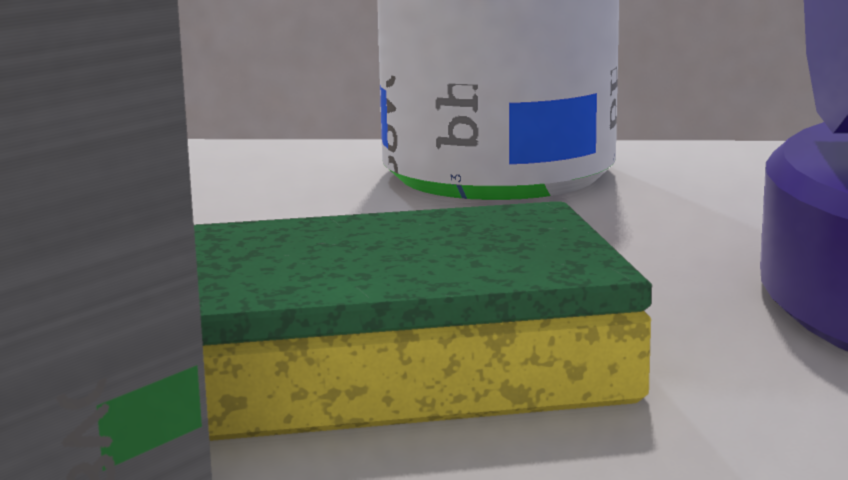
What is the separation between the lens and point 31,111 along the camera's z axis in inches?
7.54

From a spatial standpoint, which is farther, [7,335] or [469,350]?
[469,350]

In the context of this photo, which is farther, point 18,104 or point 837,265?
point 837,265

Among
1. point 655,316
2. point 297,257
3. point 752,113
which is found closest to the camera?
point 297,257

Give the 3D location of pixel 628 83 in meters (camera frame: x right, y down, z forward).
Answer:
(0.130, -0.099, 0.853)

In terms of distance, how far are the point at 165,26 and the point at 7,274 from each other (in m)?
0.04

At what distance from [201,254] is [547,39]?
0.16 m

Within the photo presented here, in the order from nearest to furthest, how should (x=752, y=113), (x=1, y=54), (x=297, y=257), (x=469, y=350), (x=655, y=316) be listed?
(x=1, y=54), (x=469, y=350), (x=297, y=257), (x=655, y=316), (x=752, y=113)

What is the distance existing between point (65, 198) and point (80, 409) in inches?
1.31

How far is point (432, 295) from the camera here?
0.26 m

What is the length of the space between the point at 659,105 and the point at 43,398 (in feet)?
2.28

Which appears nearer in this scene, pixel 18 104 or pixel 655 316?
pixel 18 104

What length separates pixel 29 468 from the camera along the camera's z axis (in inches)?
7.93

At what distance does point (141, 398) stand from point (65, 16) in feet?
0.20

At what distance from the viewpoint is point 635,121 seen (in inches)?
33.84

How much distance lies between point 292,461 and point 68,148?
0.08 metres

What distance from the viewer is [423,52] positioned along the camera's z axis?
414 mm

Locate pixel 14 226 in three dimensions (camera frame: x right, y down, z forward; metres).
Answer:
(-0.059, -0.002, 0.192)

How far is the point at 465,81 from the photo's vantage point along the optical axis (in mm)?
409

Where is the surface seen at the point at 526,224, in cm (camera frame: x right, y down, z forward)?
(2.3, -0.3, 30.3)

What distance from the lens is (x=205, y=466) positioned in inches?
9.07

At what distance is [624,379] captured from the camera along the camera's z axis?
26.5 centimetres

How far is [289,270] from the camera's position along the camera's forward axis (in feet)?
0.90
